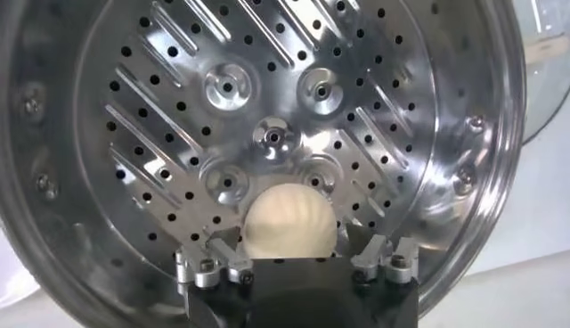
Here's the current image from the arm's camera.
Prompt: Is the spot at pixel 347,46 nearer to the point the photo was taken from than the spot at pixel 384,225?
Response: yes

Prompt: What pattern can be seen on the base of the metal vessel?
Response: The base has many small round holes, together with raised diagonal ridges and several larger circular dimples.

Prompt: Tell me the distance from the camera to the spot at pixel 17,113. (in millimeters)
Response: Estimated at 144 millimeters.

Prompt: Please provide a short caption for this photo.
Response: Robot gripper above a pale bun in a metal steamer

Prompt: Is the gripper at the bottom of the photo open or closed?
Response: It appears open

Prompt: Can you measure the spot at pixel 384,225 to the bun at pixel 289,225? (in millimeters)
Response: That's roughly 87 millimeters.

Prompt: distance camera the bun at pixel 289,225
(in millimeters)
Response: 231 millimeters from the camera.

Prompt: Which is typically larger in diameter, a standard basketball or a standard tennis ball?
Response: A standard basketball is considerably larger in diameter than a standard tennis ball.

